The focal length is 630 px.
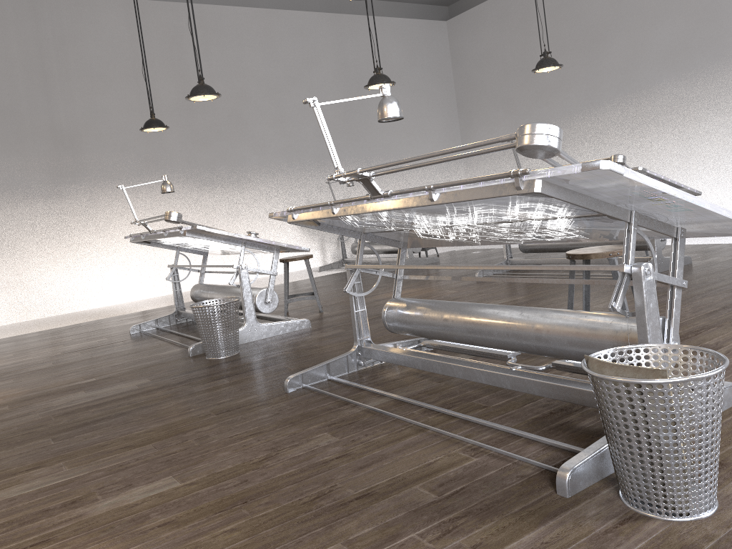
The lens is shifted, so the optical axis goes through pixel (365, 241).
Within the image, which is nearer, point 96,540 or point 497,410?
point 96,540

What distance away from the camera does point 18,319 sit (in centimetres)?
831

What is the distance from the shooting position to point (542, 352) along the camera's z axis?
2.55 metres

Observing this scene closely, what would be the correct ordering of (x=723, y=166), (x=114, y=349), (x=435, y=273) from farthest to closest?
(x=723, y=166), (x=435, y=273), (x=114, y=349)

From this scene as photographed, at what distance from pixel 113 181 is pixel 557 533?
862cm

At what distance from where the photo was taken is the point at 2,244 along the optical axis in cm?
823

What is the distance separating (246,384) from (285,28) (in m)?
8.38

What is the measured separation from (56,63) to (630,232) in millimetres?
8675

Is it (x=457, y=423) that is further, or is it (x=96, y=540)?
(x=457, y=423)

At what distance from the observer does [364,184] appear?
97.0 inches

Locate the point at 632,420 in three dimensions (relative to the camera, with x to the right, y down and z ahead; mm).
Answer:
(669, 449, 1586)

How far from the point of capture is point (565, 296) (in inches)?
192

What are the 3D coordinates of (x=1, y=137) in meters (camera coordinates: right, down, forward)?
(-4.76, -1.36, 8.27)

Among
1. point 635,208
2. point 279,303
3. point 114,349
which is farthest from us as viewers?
point 279,303

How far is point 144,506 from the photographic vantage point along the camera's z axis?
2.07 m

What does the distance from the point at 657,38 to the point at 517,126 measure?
2.89m

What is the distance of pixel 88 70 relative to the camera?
888 centimetres

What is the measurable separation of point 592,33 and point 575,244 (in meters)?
5.22

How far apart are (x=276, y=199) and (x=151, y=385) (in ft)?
22.5

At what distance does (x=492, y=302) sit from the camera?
16.5ft

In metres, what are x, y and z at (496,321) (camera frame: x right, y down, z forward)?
(0.56, 0.34, 2.73)

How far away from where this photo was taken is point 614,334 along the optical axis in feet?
7.38

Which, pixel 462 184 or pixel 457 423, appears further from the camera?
pixel 457 423
